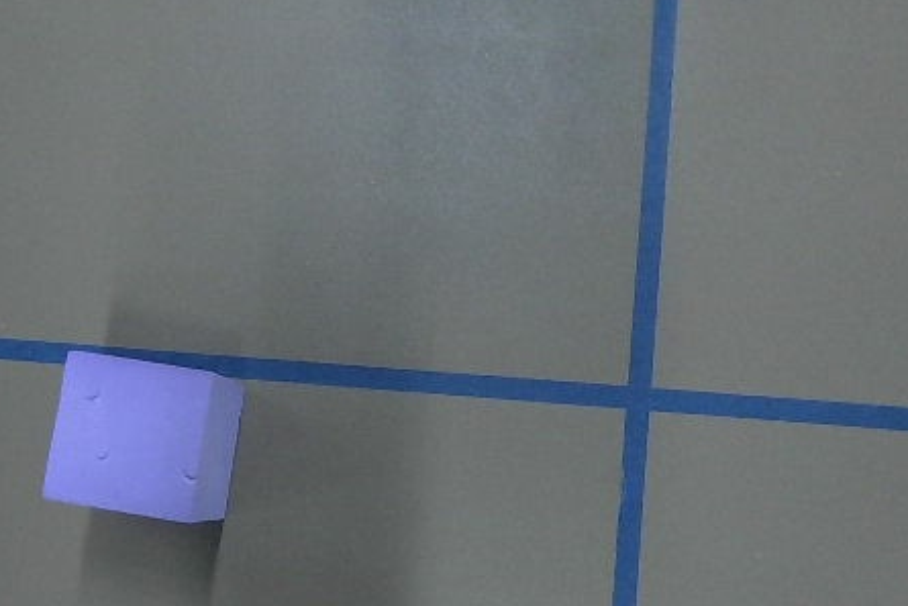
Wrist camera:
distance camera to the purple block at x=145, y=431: 37.2 cm
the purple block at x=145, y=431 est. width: 7.6 cm
